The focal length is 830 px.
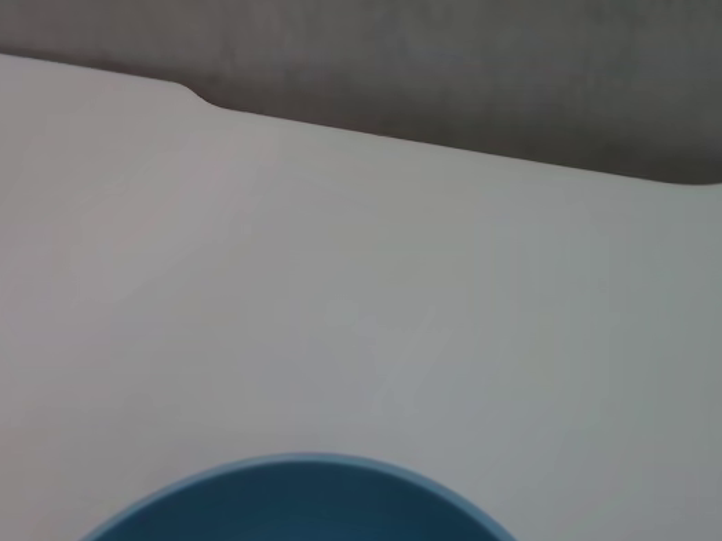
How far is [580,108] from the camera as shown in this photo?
0.52m

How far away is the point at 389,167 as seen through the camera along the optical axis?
52.9 centimetres

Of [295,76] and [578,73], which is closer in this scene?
[578,73]

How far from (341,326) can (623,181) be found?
8.39 inches

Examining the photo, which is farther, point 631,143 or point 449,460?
point 631,143

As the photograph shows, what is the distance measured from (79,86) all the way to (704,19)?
43.4 centimetres

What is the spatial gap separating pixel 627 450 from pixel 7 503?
245 mm

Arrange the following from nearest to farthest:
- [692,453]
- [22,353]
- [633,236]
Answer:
[692,453] < [22,353] < [633,236]

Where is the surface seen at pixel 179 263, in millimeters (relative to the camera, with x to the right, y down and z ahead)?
(-97, -4, 453)

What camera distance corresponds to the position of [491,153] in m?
0.57

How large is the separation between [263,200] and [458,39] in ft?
0.53

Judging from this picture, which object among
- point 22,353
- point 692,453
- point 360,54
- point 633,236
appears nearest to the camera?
point 692,453

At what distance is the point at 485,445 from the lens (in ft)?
1.12

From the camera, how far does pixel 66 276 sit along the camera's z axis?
44.8 cm

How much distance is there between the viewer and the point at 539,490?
1.052 feet

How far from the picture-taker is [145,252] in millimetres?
463

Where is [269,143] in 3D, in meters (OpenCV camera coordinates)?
(-0.061, -0.084, 0.560)

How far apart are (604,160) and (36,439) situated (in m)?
0.38

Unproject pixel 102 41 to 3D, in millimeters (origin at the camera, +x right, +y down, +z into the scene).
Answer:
(-195, -173, 649)

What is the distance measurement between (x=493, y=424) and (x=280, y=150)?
0.892ft

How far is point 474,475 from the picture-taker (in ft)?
1.07

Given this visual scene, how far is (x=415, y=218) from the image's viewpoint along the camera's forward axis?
482 mm

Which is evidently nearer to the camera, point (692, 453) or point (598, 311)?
point (692, 453)
